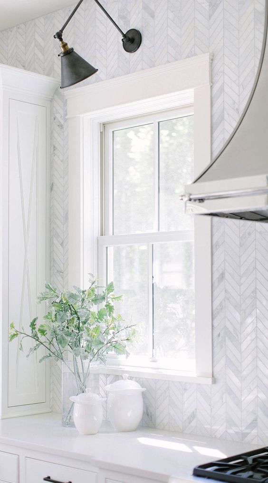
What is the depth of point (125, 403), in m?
2.635
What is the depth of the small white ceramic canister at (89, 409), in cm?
259.8
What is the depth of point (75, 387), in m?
2.789
